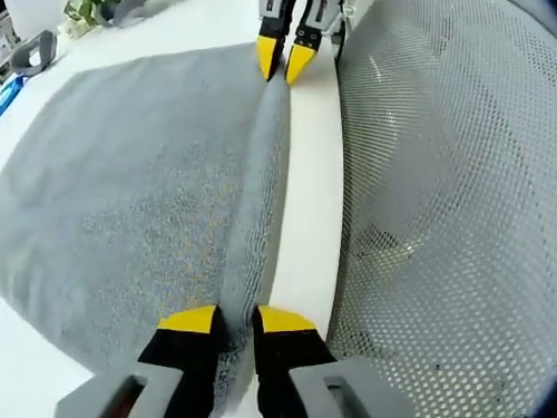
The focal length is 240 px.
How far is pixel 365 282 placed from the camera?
0.13 metres

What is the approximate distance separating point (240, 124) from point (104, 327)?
17.9cm

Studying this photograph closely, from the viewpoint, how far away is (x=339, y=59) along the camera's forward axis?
0.26m

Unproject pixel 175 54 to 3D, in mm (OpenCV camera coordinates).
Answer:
(-134, -213, 249)

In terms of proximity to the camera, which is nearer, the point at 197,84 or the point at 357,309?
the point at 357,309

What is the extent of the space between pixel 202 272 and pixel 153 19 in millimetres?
595

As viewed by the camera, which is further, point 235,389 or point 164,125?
point 164,125

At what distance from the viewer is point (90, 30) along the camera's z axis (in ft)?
1.29

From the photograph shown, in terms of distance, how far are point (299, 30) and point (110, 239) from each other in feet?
0.79

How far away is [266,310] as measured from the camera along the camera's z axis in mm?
107

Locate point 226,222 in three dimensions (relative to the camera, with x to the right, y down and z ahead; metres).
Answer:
(-0.031, 0.008, 0.141)

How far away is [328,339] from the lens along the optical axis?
12.1 centimetres

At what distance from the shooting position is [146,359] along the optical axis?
0.184ft

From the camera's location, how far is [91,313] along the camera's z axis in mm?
102

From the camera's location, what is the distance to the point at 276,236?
14.3 centimetres

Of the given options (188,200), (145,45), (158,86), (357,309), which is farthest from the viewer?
(145,45)

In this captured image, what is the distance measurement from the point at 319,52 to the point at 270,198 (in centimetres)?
24.6

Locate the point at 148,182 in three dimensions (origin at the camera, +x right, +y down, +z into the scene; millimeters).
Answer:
(-92, -19, 149)

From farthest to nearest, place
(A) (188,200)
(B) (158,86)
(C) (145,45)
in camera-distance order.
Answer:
(C) (145,45) → (B) (158,86) → (A) (188,200)

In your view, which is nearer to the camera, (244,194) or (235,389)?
(235,389)

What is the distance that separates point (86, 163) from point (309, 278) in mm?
204

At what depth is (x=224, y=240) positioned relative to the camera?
0.14 m

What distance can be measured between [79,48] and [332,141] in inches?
25.41
